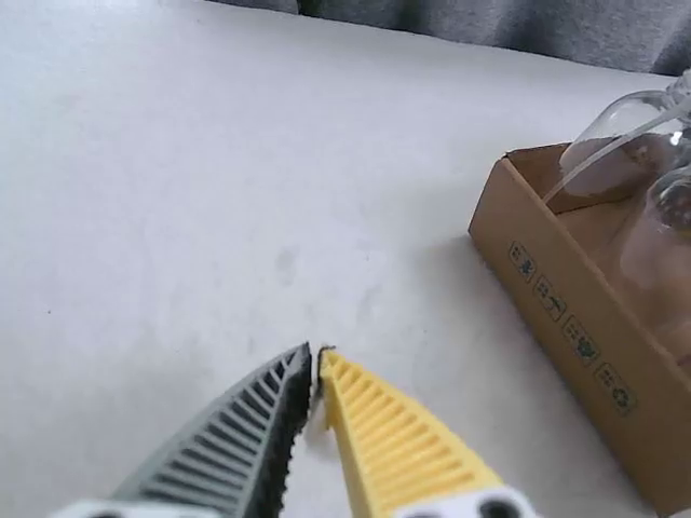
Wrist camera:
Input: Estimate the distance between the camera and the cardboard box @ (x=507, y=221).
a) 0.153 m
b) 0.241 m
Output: b)
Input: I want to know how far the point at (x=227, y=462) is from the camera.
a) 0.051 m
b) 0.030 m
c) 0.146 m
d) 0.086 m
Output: d)
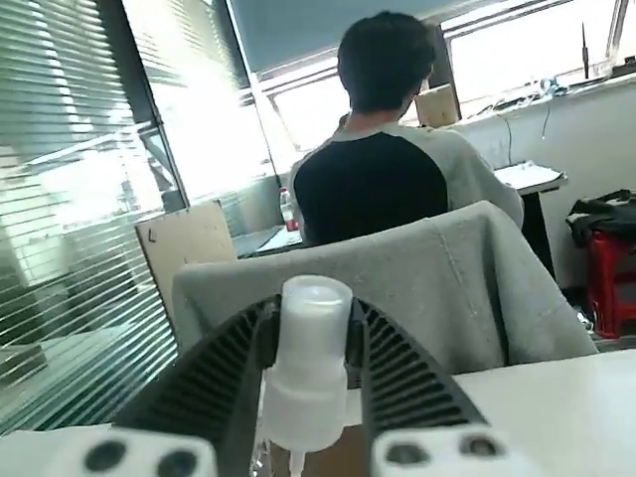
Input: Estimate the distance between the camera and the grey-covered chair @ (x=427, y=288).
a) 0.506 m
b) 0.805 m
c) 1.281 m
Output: a)
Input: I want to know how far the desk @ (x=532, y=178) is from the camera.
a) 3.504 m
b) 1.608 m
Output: b)
